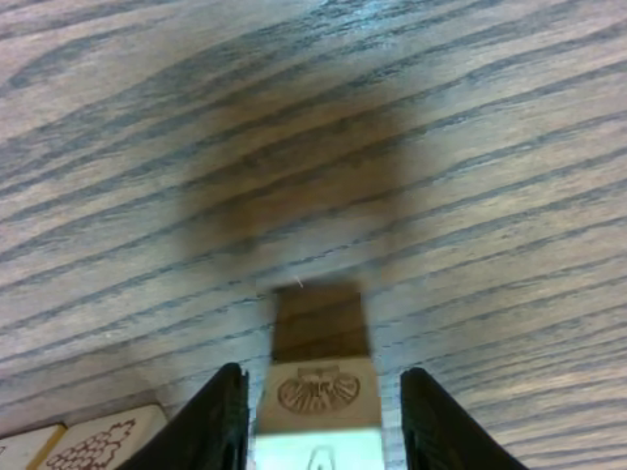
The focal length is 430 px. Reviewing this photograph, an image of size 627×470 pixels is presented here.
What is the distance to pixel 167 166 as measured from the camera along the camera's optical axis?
0.11 metres

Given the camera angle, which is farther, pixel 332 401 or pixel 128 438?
pixel 128 438

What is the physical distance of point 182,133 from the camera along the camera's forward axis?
4.09 inches

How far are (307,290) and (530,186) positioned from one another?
6.5cm

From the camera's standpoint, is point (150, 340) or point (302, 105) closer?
point (302, 105)

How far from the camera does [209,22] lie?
3.79 inches

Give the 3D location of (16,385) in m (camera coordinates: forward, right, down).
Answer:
(0.127, -0.086, 0.044)

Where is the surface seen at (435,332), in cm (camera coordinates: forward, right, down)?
(12.1, 3.5, 2.8)

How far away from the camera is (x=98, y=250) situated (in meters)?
0.11

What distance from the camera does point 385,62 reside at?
9.8 cm

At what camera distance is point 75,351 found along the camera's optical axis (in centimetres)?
12.3

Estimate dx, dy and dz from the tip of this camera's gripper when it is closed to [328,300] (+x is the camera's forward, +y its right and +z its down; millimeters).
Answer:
(23, -1, -16)

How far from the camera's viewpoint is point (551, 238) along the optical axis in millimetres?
112

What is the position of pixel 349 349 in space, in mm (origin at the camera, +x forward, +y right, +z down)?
(123, 11, 33)

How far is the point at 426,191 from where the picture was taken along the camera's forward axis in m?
0.11

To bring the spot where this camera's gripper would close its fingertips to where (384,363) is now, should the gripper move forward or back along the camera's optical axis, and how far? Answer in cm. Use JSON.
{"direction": "forward", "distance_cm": 2.9}

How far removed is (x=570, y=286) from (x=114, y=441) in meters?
0.13

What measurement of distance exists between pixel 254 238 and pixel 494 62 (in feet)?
0.24

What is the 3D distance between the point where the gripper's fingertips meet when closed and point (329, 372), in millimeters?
13

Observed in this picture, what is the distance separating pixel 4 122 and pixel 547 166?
5.28 inches

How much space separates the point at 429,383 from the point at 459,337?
0.149 ft

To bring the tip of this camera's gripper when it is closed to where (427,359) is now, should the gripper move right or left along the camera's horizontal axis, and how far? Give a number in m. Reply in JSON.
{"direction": "right", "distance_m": 0.029}

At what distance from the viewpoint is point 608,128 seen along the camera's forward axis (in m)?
0.10

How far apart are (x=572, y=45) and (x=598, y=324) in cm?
7.9
